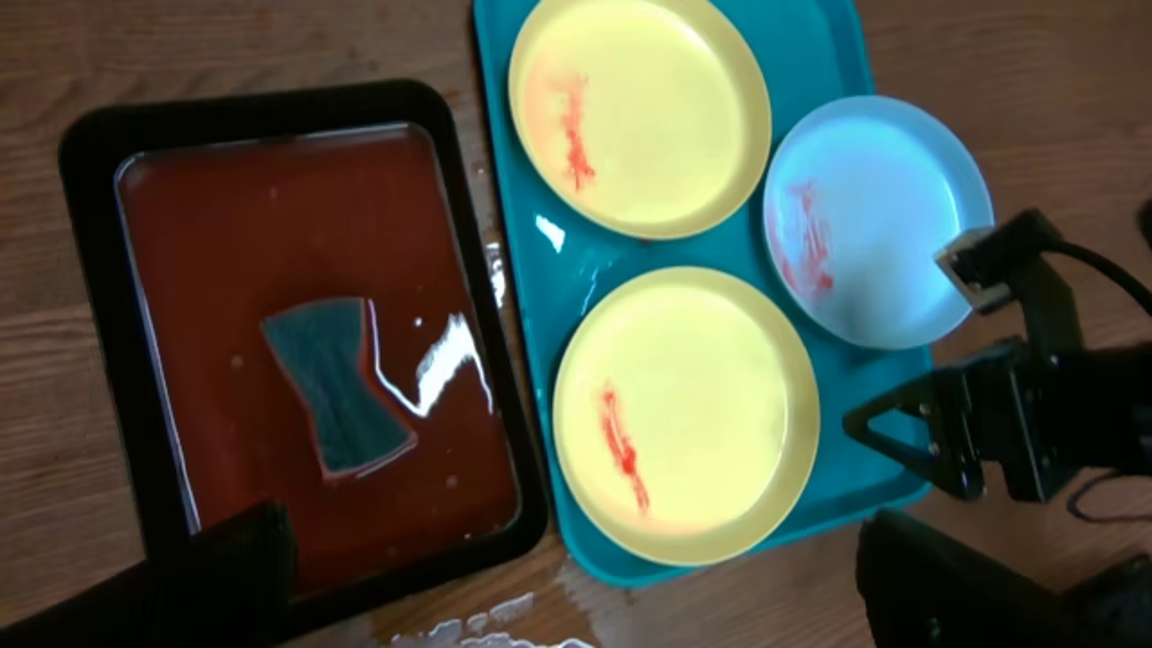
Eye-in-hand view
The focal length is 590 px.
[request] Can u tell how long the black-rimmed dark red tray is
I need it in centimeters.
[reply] 28.9 cm
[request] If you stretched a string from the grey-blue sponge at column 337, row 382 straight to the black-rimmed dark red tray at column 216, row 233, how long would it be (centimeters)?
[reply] 10.7 cm
